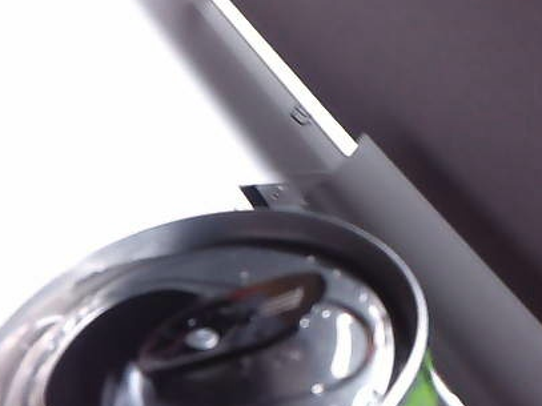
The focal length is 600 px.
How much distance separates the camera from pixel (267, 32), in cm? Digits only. 60
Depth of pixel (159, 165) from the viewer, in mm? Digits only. 415
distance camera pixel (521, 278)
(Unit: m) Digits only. 0.40
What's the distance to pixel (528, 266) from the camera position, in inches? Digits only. 16
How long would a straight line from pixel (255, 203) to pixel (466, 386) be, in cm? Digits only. 19
